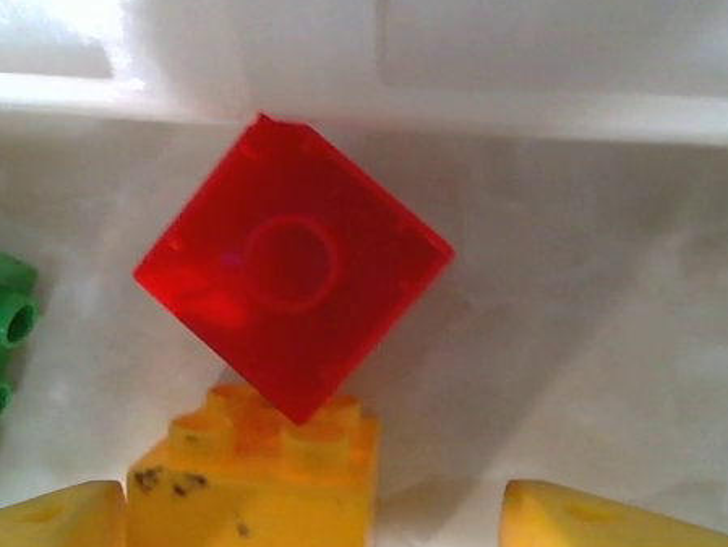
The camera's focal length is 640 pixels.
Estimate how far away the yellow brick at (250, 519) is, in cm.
8.5
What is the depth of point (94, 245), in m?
0.114
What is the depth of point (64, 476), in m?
0.119
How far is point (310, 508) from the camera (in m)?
0.082
